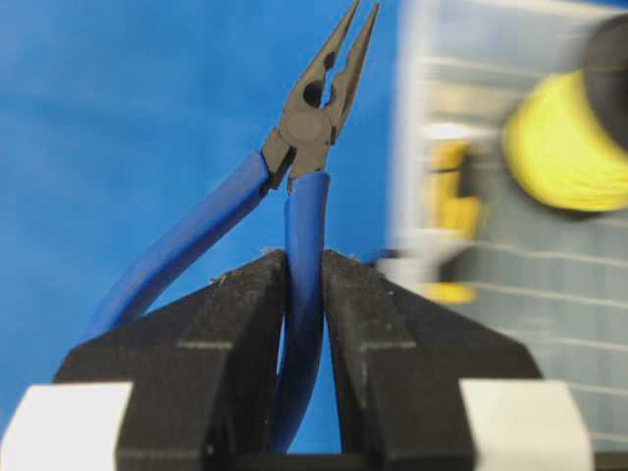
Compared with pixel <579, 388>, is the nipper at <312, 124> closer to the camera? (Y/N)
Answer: Y
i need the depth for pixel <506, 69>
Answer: Approximately 377 millimetres
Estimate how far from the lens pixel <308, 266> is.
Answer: Approximately 136 millimetres
